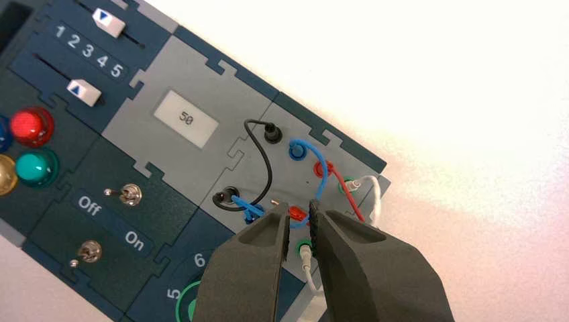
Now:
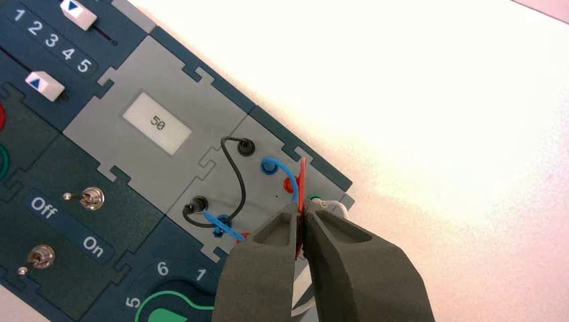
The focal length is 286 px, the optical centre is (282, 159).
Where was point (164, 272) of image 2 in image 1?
[200, 264]
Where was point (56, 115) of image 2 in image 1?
[95, 118]
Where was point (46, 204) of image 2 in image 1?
[91, 202]
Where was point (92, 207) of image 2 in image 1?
[131, 203]
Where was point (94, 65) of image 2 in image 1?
[126, 69]
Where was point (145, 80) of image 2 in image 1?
[172, 78]
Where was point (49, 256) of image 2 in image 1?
[97, 251]
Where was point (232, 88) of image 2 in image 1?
[255, 77]
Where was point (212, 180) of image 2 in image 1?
[241, 169]
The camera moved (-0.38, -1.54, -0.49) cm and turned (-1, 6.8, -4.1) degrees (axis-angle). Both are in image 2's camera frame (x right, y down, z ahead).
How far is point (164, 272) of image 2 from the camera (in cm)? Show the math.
In image 1: (200, 264)
Lens distortion: small
Corrected for the turn = (200, 264) rotated by (1, -6.8, 4.1) degrees = (155, 255)
Disparity in y = 255 - 272 = -17 px
Pixels from centre = 255 - 159 = 96 px
Depth = (focal length * move down - pixels from centre * move ahead) / disparity = (286 * (-1.54) - 96 * (-0.49)) / (-17) = (-440.44 - (-47.04)) / (-17) = -393.4 / (-17) = 23.1 cm
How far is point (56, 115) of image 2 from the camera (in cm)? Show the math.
In image 1: (95, 118)
Lens distortion: small
Corrected for the turn = (95, 118) rotated by (1, -6.8, 4.1) degrees = (46, 93)
Disparity in y = 93 - 115 = -22 px
Pixels from centre = 93 - 159 = -66 px
Depth = (focal length * move down - pixels from centre * move ahead) / disparity = (286 * (-1.54) - (-66) * (-0.49)) / (-22) = (-440.44 - 32.34) / (-22) = -472.78 / (-22) = 21.5 cm
